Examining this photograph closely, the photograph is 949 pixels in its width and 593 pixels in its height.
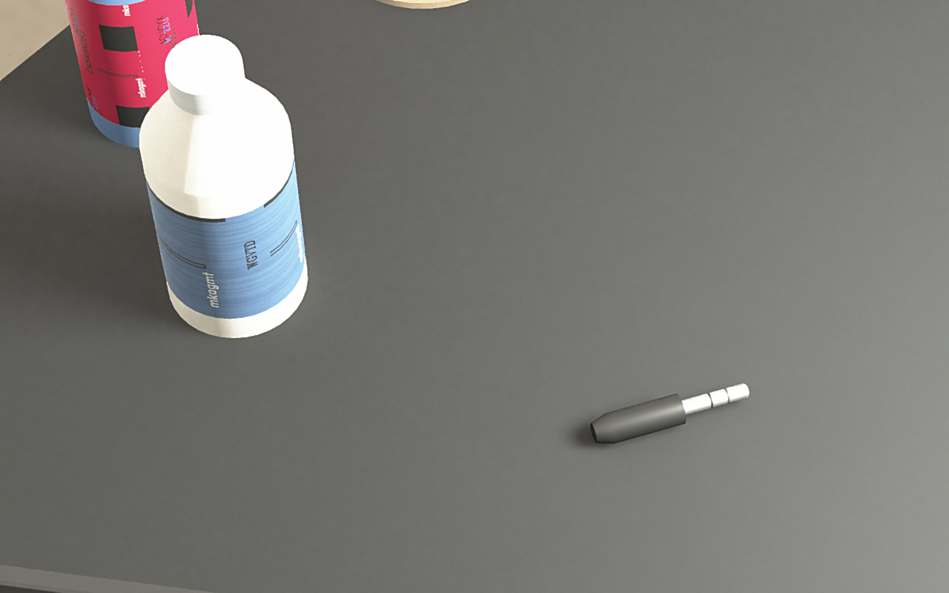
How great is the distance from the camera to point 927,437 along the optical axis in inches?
39.83

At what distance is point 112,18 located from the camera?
1027mm

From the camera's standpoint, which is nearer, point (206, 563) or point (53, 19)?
point (206, 563)

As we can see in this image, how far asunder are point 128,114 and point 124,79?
0.081 ft

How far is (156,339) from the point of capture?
3.420 feet

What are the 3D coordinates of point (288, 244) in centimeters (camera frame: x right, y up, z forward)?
(-7.8, 2.2, 101.1)

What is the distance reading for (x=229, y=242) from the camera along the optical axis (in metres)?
0.98

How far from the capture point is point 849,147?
43.23 inches

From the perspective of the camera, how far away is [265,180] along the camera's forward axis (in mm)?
963

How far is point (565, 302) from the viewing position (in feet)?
3.45

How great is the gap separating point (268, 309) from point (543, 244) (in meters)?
0.13

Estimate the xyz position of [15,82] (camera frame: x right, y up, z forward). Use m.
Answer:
(-0.214, 0.100, 1.123)

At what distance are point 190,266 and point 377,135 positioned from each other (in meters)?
0.14

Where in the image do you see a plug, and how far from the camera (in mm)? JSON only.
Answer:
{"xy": [658, 414], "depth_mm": 1004}

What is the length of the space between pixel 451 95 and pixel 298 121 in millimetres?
72

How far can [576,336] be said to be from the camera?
3.417 ft

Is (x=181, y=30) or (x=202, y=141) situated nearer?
(x=202, y=141)

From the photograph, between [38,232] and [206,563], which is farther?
[38,232]
